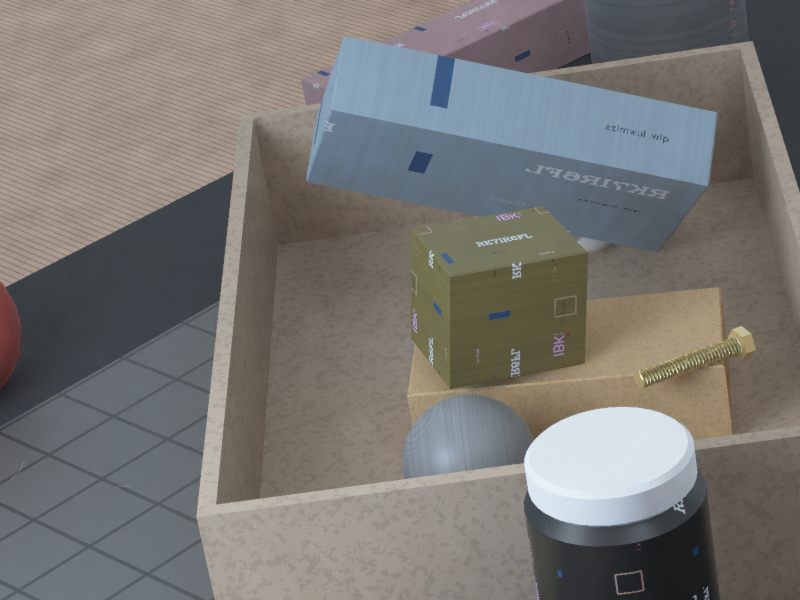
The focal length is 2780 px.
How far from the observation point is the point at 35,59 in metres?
3.36

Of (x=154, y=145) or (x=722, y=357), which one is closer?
(x=722, y=357)

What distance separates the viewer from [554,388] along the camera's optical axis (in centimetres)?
119.1

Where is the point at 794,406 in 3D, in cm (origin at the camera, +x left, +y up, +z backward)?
(-17.2, -4.6, -121.4)

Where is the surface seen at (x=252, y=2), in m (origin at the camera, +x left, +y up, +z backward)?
(0.181, 0.366, -3.420)

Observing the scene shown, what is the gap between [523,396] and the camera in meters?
1.20

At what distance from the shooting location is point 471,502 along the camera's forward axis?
1.07 metres

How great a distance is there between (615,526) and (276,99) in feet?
7.19

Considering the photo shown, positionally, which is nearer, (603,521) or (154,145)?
(603,521)

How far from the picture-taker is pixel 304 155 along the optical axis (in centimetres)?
140.9

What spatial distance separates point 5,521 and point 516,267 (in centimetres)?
26.1

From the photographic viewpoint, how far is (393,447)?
1.24m

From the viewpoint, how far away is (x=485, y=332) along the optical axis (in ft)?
3.85

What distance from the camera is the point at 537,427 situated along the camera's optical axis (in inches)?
47.30

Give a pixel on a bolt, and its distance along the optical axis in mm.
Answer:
[699,358], 1176 mm

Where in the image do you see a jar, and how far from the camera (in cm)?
[618,510], 97.9 cm

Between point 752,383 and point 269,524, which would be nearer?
point 269,524

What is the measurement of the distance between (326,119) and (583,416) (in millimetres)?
297

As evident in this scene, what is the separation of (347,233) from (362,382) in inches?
6.15
